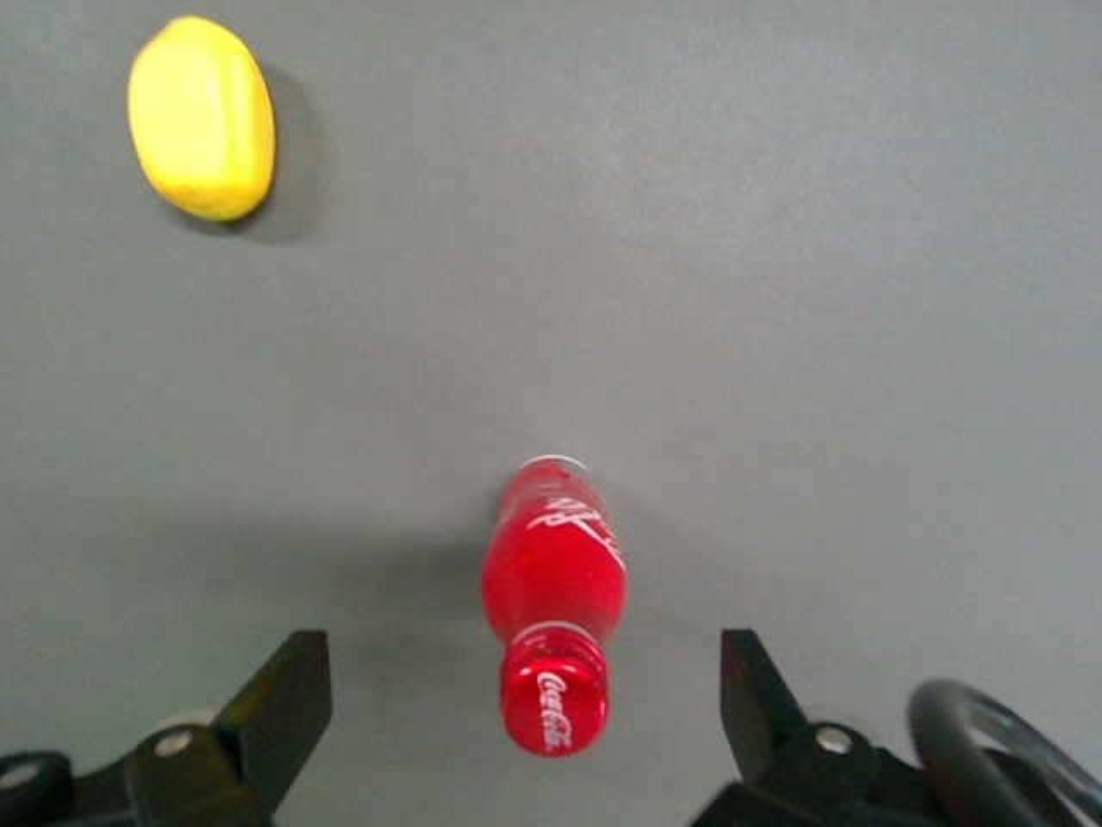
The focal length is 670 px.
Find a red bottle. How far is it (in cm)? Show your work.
Position in the image: (553, 576)
Edges: (484, 606), (622, 606)
Size in the image = 622 - 484 = 138 px
Actual size ~ 4.4 cm
Distance from the camera = focal length * actual size / size in the image = 670 * 4.4 / 138 = 21.4 cm
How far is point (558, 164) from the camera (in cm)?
31.7
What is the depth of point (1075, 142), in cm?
32.4
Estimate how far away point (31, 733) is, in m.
0.347
